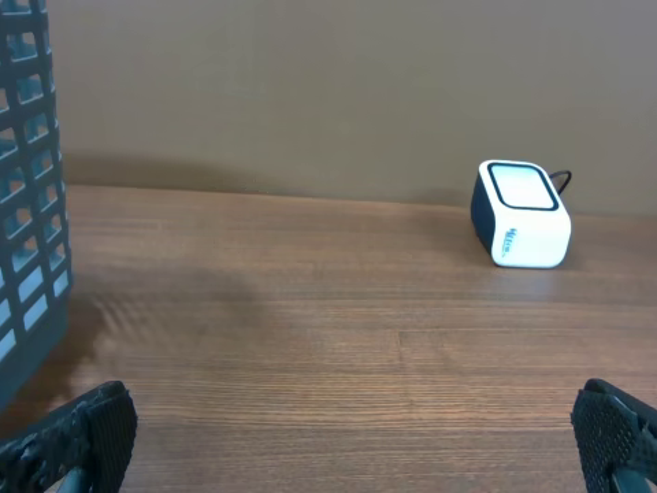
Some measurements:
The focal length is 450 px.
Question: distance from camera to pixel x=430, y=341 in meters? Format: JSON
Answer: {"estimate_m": 0.377}

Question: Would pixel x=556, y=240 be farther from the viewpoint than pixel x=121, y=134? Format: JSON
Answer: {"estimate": false}

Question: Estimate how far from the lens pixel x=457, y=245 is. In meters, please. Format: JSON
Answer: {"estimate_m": 0.532}

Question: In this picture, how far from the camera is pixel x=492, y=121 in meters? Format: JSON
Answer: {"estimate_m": 0.579}

